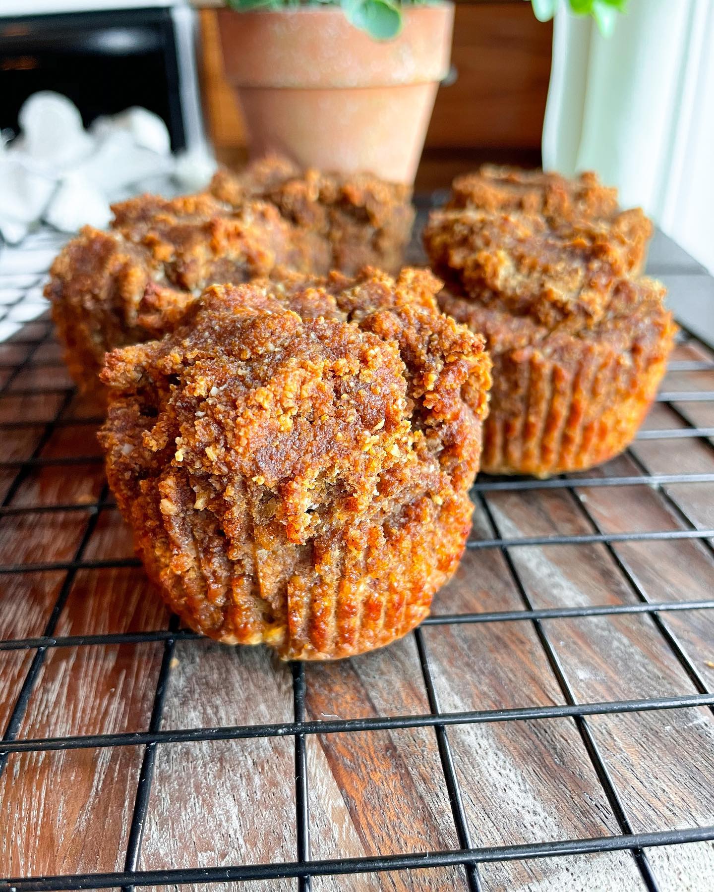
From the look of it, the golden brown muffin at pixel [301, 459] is 20cm from the camera.
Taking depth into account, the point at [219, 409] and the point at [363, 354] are 3cm apart.
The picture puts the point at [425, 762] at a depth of 21cm.
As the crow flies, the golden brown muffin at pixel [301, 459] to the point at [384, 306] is 4cm.
